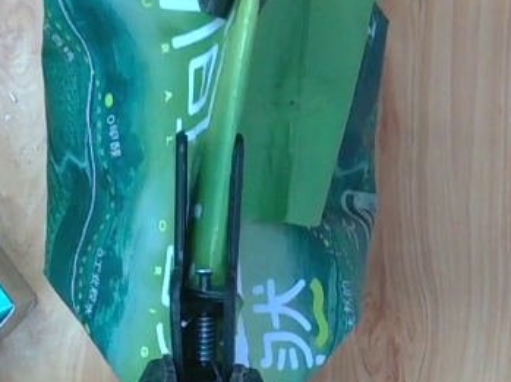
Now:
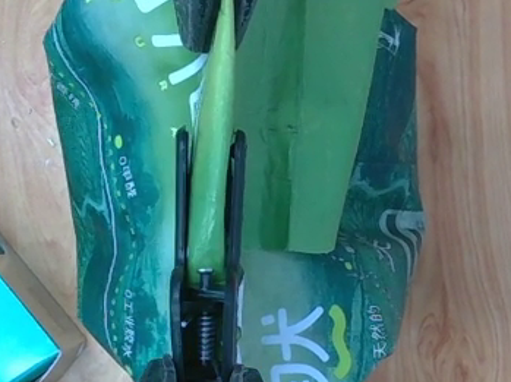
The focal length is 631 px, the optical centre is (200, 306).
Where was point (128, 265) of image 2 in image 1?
[103, 224]
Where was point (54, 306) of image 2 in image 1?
[6, 262]
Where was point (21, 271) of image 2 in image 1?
out of view
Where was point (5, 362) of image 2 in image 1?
out of view
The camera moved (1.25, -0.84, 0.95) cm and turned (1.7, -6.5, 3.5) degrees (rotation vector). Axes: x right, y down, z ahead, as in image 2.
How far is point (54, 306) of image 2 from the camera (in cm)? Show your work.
Match in image 1: (6, 262)
Lens distortion: small
With the camera's turn undone = (6, 262) rotated by (-1.7, 6.5, -3.5) degrees = (81, 291)
Shift in x = 81 - 54 = 27 px
Pixels from centre = 81 - 200 = -119 px
Depth = (focal length × move right - pixels from centre × move ahead) / shift = (631 × 1.25 - (-119) × 0.95) / 27 = (788.75 - (-113.05)) / 27 = 901.8 / 27 = 33.4 cm
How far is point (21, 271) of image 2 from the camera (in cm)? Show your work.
Match in image 1: out of view, so can't triangulate
Depth by eye ≈ 33.1 cm
